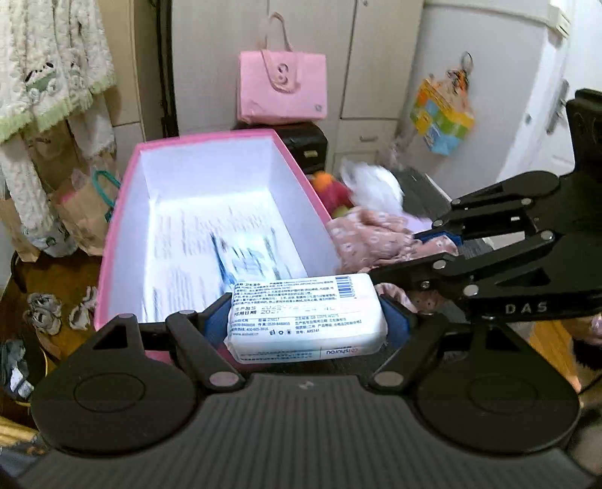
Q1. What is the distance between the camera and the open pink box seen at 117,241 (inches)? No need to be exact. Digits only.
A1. 9

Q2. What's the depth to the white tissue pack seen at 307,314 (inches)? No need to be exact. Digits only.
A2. 5

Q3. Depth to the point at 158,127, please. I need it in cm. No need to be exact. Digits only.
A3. 112

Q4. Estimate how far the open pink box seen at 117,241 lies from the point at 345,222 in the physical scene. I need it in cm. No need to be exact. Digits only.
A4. 21

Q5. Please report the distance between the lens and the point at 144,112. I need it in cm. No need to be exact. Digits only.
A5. 97

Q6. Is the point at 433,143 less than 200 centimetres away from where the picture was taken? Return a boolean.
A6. true

